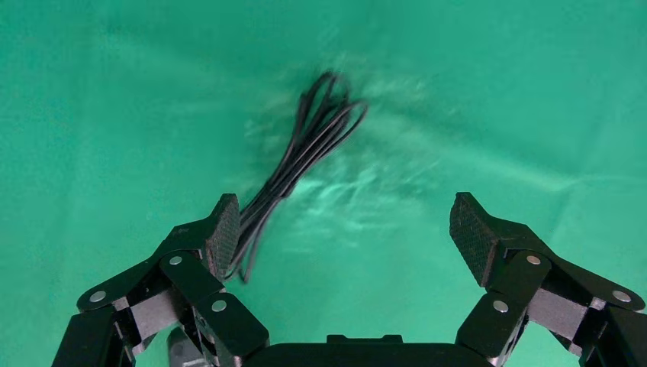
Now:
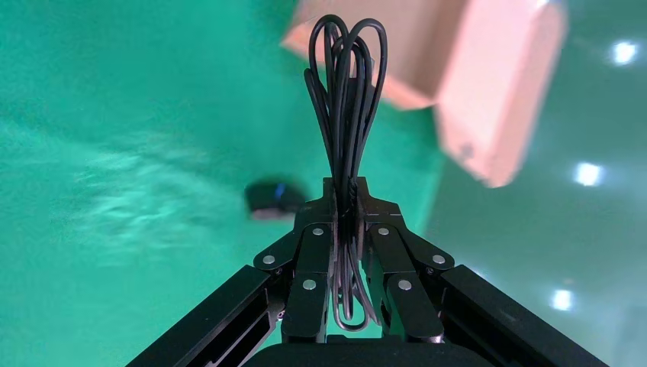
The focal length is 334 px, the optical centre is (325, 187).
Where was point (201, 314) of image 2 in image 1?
on the gripper
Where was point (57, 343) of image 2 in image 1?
hidden
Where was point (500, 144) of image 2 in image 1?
out of view
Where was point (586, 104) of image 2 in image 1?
out of view
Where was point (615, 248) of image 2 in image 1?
out of view
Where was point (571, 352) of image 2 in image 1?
on the gripper
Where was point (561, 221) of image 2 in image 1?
out of view
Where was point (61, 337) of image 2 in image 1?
hidden
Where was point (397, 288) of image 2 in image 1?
on the gripper
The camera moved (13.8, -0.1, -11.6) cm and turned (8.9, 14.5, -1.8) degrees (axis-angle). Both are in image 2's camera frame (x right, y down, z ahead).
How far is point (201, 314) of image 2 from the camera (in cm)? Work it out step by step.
Match in image 1: it moves with the camera, so can't triangulate
Depth: about 7.9 cm
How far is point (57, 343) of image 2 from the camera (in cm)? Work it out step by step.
Match in image 1: hidden, so can't triangulate
Depth: about 31.3 cm
